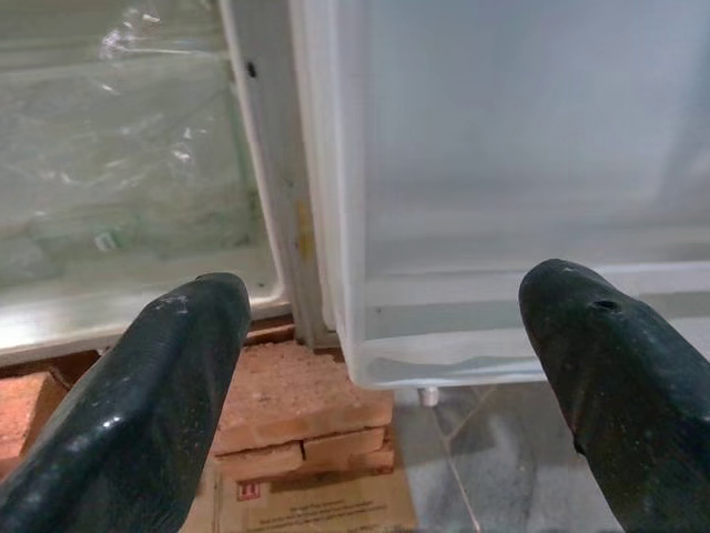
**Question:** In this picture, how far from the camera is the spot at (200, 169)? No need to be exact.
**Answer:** 45 centimeters

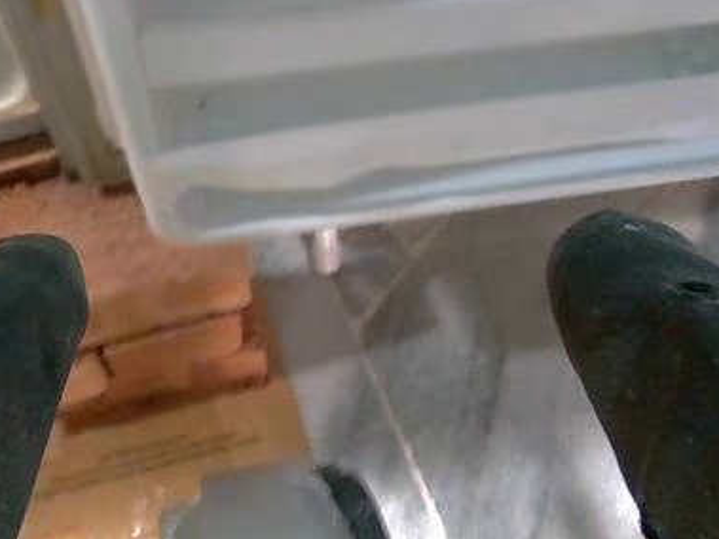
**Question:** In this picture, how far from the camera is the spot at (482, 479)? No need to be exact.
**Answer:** 65 centimeters

